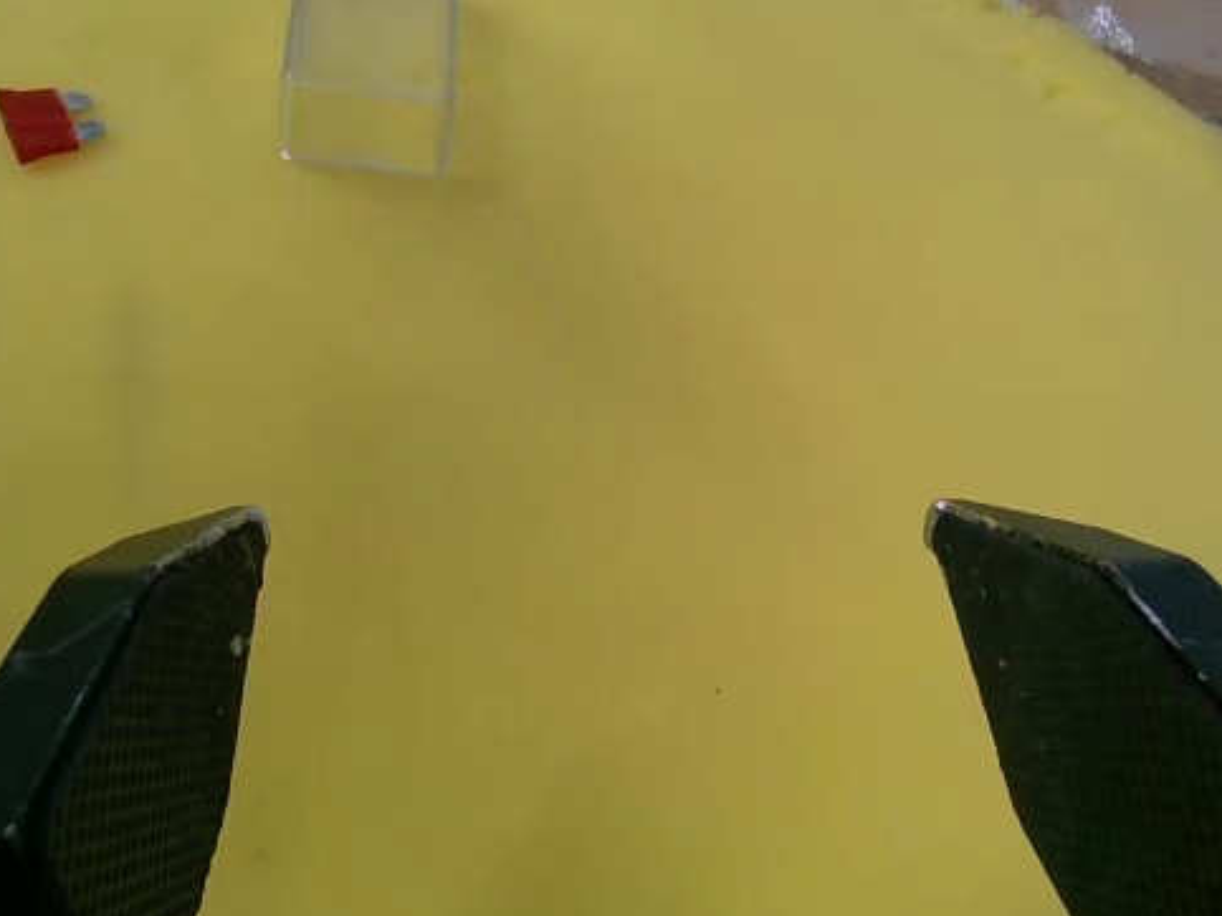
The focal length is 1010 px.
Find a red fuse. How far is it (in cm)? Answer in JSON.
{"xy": [39, 115], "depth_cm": 20.7}
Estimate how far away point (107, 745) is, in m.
0.065
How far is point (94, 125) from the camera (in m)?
0.213
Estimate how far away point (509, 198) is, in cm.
22.9
